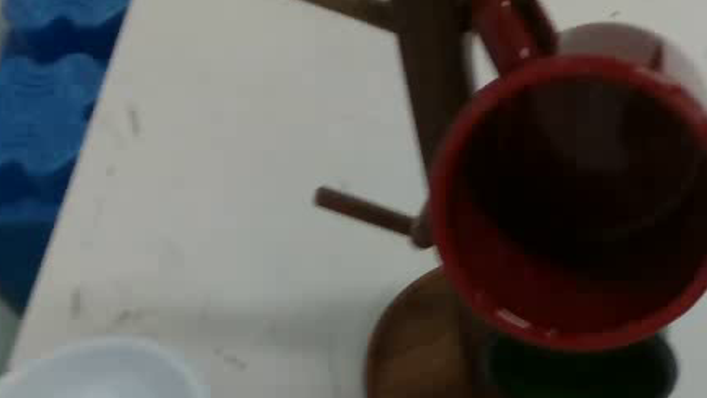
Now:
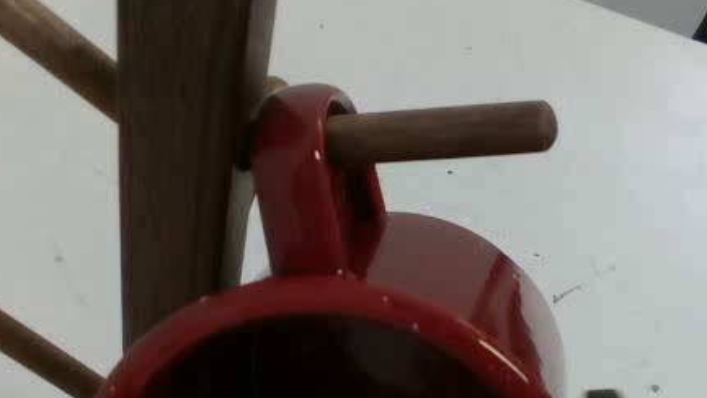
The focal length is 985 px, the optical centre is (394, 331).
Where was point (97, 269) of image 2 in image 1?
[370, 183]
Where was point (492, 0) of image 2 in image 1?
out of view
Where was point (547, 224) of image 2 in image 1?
out of view
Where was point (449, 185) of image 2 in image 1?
hidden
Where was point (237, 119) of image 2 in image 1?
out of view
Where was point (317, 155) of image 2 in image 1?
[505, 3]
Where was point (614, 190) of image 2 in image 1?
out of view
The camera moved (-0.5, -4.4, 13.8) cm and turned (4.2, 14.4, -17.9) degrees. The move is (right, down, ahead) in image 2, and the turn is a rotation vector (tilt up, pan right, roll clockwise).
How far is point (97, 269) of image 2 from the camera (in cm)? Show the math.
Same point in image 1: (370, 183)
Lens distortion: small
Without the rotation = (370, 183) rotated by (-4.2, -14.4, 17.9) degrees = (158, 212)
Disparity in x = 158 - 97 = 61 px
Pixels from centre = 158 - 394 = -236 px
Depth = (focal length × move right - pixels from centre × move ahead) / disparity = (985 × (-0.5) - (-236) × 13.8) / 61 = (-492.5 - (-3256.8)) / 61 = 2764.3 / 61 = 45.3 cm
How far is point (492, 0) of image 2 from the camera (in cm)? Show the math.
Same point in image 1: out of view, so can't triangulate
Estimated depth ≈ 64.8 cm
